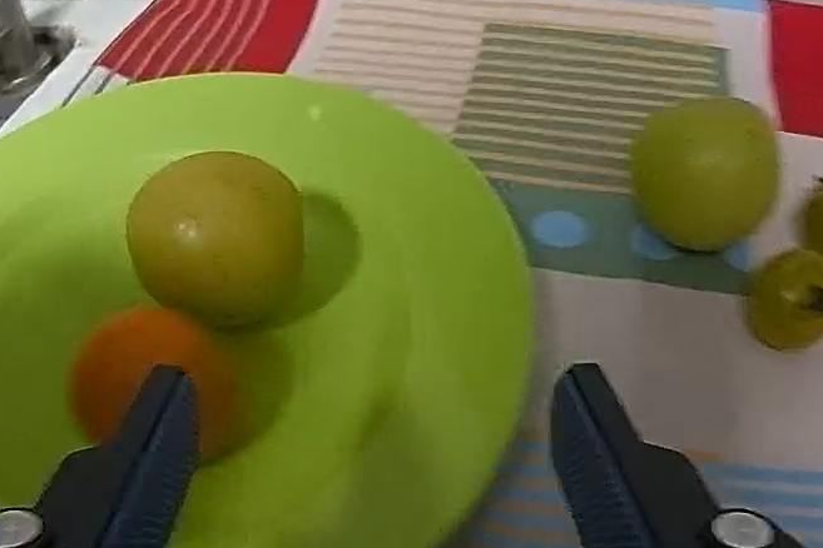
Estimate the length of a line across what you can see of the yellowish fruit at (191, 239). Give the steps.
Physical size ~ 4.9 cm
Edges: (127, 239), (303, 239)
Size in pixels = 303 - 127 = 176 px
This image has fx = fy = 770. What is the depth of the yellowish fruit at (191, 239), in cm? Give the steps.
Distance = focal length * physical size / size in pixels = 770 * 4.9 / 176 = 21.4 cm
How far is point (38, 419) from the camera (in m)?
0.20
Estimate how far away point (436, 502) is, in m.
0.16
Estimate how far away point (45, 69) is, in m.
0.38
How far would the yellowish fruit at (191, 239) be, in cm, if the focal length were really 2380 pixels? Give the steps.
Distance = focal length * physical size / size in pixels = 2380 * 4.9 / 176 = 66.3 cm
